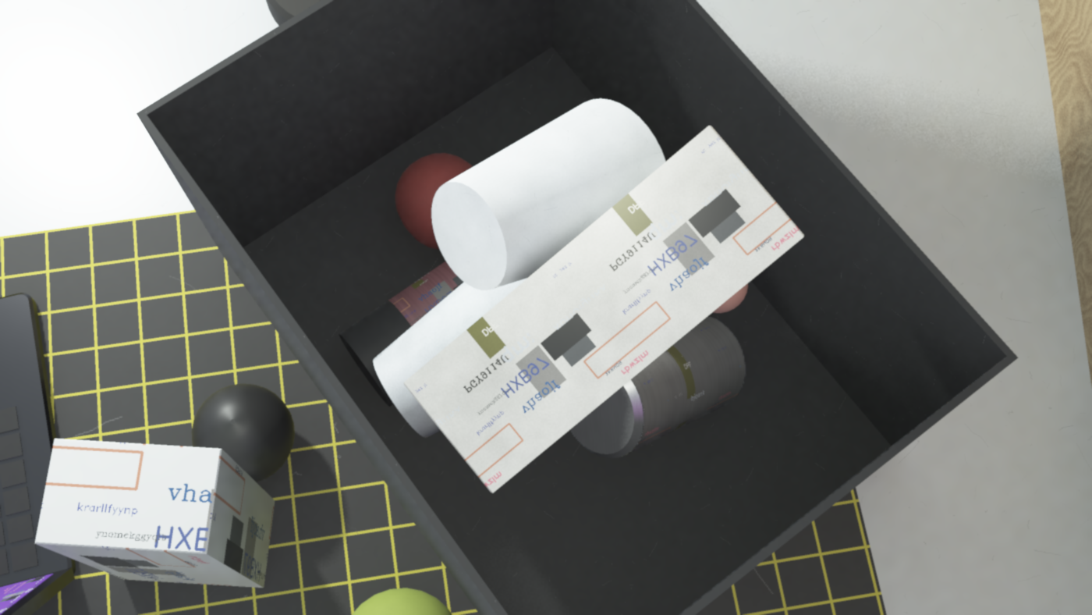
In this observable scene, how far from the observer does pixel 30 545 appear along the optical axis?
0.825m

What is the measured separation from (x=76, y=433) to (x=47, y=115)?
0.817ft

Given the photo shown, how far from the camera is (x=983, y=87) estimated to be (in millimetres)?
968

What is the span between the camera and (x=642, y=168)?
0.686 meters

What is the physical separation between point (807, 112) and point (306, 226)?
38.8 centimetres

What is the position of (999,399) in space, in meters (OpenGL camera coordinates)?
(0.321, -0.065, -0.887)

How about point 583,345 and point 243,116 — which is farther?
point 243,116

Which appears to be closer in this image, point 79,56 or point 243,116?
point 243,116

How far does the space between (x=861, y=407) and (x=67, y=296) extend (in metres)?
0.568

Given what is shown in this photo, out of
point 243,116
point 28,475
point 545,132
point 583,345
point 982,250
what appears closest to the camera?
point 583,345

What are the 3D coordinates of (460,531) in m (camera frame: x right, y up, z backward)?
(-0.058, -0.151, -0.845)

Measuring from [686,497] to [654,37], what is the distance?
0.308 m

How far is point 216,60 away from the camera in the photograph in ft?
3.152

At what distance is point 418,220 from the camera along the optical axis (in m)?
0.859

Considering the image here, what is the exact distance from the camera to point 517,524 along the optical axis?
0.847 meters

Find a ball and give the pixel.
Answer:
(246, 428)

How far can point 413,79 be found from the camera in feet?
2.842

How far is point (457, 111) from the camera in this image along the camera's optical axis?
3.107 ft
